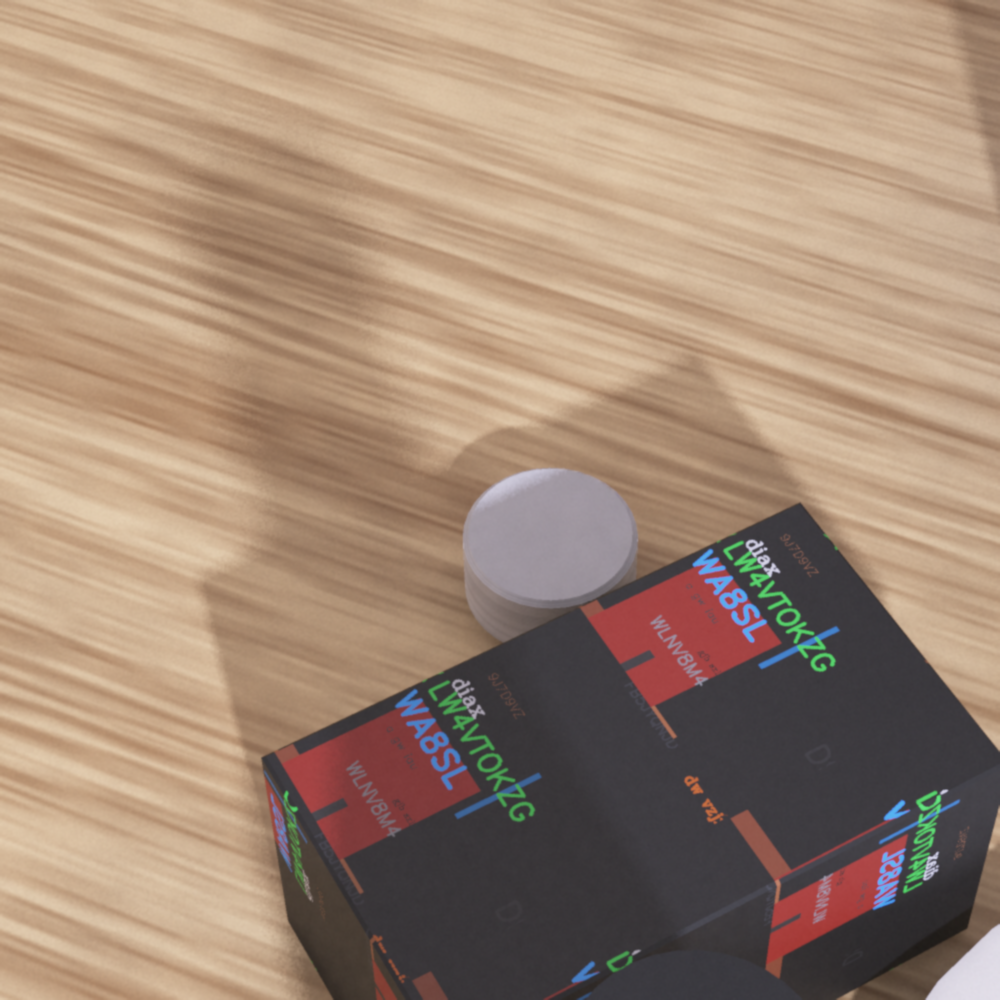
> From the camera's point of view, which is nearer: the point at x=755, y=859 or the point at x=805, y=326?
the point at x=755, y=859
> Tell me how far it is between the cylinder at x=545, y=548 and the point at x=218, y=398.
10.3 cm
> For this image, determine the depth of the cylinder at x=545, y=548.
59.4 cm
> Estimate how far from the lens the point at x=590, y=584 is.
58.7 cm
